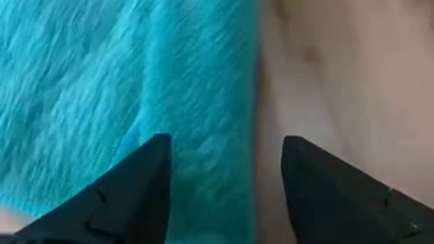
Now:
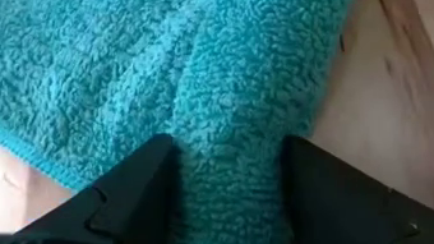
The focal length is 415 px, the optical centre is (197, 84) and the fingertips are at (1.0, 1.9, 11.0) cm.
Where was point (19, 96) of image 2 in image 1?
out of view
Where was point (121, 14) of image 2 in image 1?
[47, 52]
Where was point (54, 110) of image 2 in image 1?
out of view
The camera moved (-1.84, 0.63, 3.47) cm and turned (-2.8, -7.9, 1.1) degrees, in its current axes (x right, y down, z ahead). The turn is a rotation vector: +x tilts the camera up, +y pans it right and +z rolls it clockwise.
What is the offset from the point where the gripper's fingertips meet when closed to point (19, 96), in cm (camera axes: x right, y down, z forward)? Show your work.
Same point in image 1: out of view, so can't triangulate
Depth by eye ≈ 14.3 cm
Right of the camera = (x - centre x) * depth / focal length = (19 - 197) * 14.3 / 415 = -6.1 cm
Down from the camera = (y - centre y) * depth / focal length = (96 - 84) * 14.3 / 415 = 0.4 cm
From the fingertips = (right, down, depth) - fingertips = (-6.1, 0.4, 14.3) - (1.0, 1.9, 11.0) = (-7.1, -1.5, 3.3) cm
Between the fingers? no
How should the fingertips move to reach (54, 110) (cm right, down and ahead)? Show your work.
Same point in image 1: out of view, so can't triangulate
Depth by eye ≈ 13.5 cm
Right of the camera = (x - centre x) * depth / focal length = (54 - 197) * 13.5 / 415 = -4.7 cm
Down from the camera = (y - centre y) * depth / focal length = (110 - 84) * 13.5 / 415 = 0.8 cm
From the fingertips = (right, down, depth) - fingertips = (-4.7, 0.8, 13.5) - (1.0, 1.9, 11.0) = (-5.7, -1.1, 2.5) cm
Between the fingers? no
